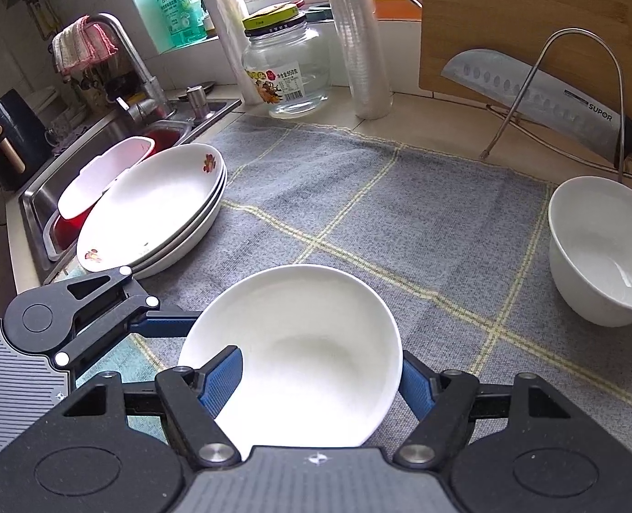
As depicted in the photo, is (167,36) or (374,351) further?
(167,36)

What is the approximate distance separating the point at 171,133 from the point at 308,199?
1.287ft

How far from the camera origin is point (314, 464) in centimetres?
5.2

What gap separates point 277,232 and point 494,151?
22.8 centimetres

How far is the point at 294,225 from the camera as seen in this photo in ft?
0.96

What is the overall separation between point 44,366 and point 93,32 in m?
0.68

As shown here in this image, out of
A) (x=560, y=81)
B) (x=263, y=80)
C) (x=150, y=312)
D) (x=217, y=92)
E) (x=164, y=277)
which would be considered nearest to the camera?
(x=150, y=312)

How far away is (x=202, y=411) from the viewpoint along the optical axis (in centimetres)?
7.0

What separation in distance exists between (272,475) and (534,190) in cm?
30.3

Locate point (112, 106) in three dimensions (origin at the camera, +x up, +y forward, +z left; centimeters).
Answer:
(48.9, 86.7, 64.7)

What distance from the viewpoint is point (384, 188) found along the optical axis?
29.8 cm

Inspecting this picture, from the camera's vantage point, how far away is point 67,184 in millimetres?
783

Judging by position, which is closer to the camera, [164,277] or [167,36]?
[164,277]

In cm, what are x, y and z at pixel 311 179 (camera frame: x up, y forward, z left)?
(7.3, 31.7, 0.4)

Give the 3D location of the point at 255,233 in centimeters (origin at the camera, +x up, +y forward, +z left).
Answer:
(2.0, 29.2, 5.3)

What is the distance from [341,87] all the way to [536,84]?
31.0cm

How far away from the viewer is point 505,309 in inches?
7.78

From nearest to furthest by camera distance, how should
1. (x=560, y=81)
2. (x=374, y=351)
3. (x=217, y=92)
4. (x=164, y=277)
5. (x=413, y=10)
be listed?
1. (x=374, y=351)
2. (x=560, y=81)
3. (x=164, y=277)
4. (x=413, y=10)
5. (x=217, y=92)

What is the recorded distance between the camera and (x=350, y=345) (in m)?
0.15

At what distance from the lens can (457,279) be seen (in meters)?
0.22

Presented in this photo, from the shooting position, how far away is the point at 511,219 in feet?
0.78

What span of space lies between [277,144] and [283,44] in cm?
13.4
